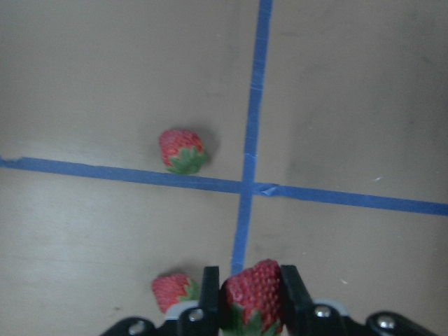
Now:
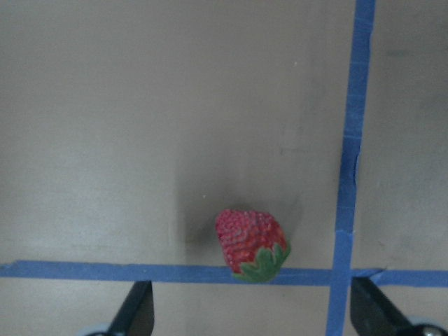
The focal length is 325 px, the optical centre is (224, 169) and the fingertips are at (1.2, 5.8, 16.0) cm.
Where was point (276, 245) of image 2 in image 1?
[193, 146]
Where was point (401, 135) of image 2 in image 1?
[289, 89]
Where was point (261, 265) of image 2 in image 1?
[182, 157]
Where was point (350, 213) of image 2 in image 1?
[254, 142]
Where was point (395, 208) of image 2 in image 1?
[286, 141]
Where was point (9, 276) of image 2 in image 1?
[16, 168]
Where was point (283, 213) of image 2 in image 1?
[208, 139]
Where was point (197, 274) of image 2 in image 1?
[147, 176]
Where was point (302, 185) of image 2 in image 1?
[221, 120]
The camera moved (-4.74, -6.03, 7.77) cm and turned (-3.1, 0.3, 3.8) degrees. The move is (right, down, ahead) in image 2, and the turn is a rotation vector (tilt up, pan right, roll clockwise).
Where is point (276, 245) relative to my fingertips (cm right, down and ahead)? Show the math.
Match in image 1: (193, 146)
Lens distortion: small
With the camera's turn undone = (193, 146) rotated by (3.1, -0.3, -3.8) degrees = (189, 130)
Disparity in y = 130 - 245 = -115 px
Pixels from centre = 130 - 169 = -39 px
Depth = (focal length * move down - pixels from centre * move ahead) / disparity = (325 * (-6.03) - (-39) * 7.77) / (-115) = (-1959.75 - (-303.03)) / (-115) = -1656.72 / (-115) = 14.4 cm
Right of the camera = (x - centre x) * depth / focal length = (276 - 224) * 14.4 / 325 = 2.3 cm
Down from the camera = (y - centre y) * depth / focal length = (245 - 169) * 14.4 / 325 = 3.4 cm
Offset = (right, down, depth) - fingertips = (2.3, 3.4, 14.4) - (1.2, 5.8, 16.0) = (1.1, -2.4, -1.6) cm
Between the fingers? no
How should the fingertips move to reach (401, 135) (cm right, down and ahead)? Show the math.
Match in image 1: (289, 89)
Lens distortion: small
With the camera's turn undone = (289, 89) rotated by (3.1, -0.3, -3.8) degrees = (282, 66)
Disparity in x = 282 - 401 = -119 px
Pixels from centre = 282 - 224 = 58 px
Depth = (focal length * move right - pixels from centre * move ahead) / disparity = (325 * (-4.74) - 58 * 7.77) / (-119) = (-1540.5 - 450.66) / (-119) = -1991.16 / (-119) = 16.7 cm
Right of the camera = (x - centre x) * depth / focal length = (401 - 224) * 16.7 / 325 = 9.1 cm
Down from the camera = (y - centre y) * depth / focal length = (135 - 169) * 16.7 / 325 = -1.7 cm
Offset = (right, down, depth) - fingertips = (9.1, -1.7, 16.7) - (1.2, 5.8, 16.0) = (7.9, -7.5, 0.7) cm
Between the fingers? no
